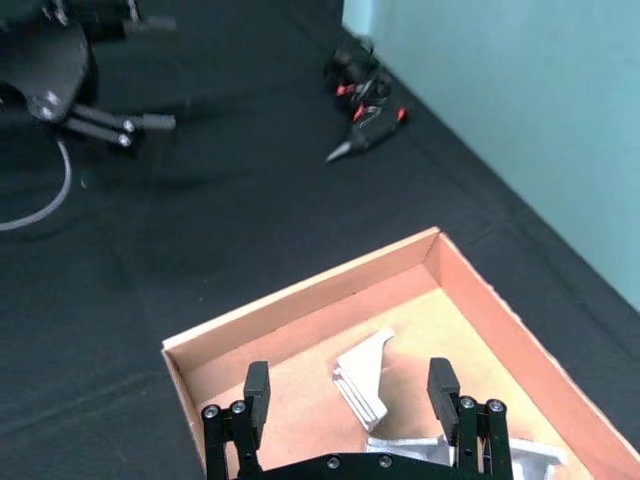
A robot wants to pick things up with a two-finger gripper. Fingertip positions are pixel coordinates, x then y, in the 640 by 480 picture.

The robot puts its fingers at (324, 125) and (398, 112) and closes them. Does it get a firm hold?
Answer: No

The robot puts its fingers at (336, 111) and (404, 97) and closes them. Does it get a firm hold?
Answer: Yes

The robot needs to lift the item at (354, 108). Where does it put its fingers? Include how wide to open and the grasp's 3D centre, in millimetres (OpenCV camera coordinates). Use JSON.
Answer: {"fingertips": [[326, 96], [405, 99]], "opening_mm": 87, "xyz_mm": [51, -153, 420]}

